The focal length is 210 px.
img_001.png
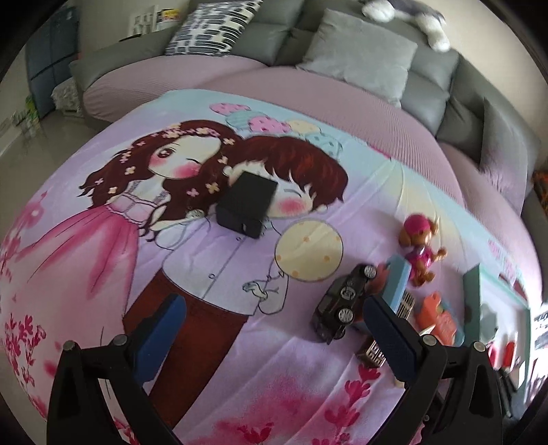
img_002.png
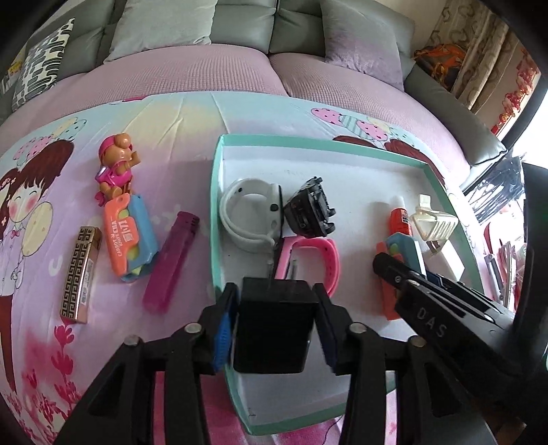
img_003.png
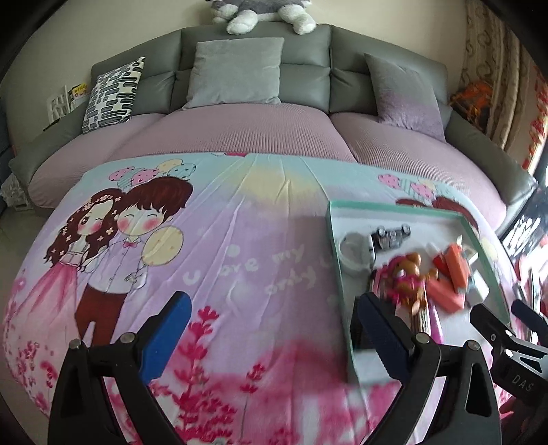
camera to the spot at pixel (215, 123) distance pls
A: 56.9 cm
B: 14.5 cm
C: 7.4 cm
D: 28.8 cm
A
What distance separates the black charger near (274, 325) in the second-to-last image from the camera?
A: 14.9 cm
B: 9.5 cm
B
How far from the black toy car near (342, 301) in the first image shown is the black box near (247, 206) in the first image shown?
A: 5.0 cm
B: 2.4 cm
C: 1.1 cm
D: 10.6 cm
D
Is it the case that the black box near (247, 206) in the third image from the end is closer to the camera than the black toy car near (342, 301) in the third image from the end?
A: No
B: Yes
A
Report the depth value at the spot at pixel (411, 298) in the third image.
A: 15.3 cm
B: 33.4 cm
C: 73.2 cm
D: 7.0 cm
A
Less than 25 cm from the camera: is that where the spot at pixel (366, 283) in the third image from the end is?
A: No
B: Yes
B
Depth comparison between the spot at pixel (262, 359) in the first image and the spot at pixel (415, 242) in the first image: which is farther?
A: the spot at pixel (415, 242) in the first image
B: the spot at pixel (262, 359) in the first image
A
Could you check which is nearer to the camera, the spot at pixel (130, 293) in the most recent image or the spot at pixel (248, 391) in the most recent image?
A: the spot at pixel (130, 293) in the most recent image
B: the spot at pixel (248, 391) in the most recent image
B
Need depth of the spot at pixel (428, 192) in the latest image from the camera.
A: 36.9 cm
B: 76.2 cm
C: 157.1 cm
A
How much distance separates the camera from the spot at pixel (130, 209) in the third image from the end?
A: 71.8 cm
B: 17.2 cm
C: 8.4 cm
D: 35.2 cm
B
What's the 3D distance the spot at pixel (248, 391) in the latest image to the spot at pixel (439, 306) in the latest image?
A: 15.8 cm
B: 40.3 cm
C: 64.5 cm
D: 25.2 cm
D
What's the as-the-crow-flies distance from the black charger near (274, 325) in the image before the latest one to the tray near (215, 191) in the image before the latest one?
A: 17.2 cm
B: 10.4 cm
B
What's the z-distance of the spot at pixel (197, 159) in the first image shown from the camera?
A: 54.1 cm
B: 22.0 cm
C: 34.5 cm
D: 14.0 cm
B
